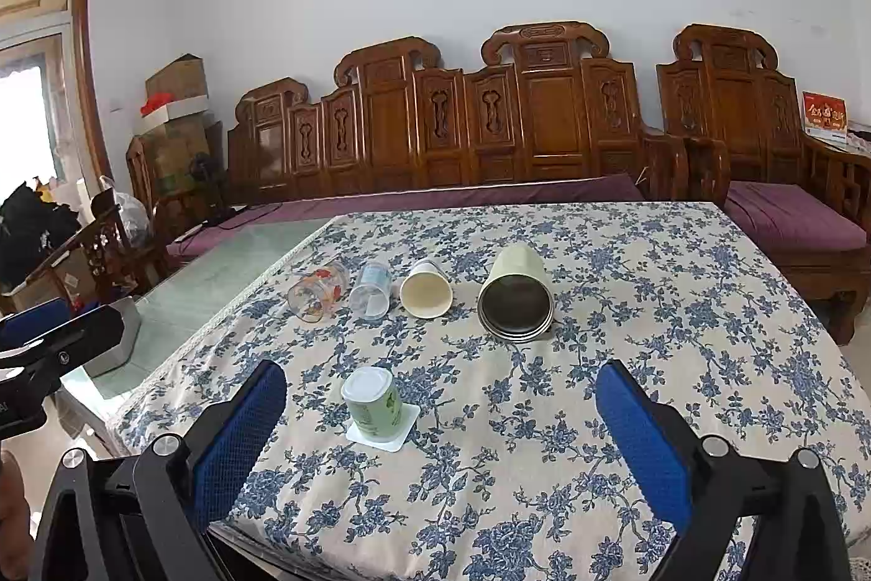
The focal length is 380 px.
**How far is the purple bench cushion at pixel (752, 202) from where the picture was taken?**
35.3 inches

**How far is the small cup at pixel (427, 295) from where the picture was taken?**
20.7 inches

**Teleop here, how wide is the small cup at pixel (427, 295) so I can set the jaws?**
2.9 inches

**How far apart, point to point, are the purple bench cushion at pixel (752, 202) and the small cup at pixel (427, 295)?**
42.6 inches

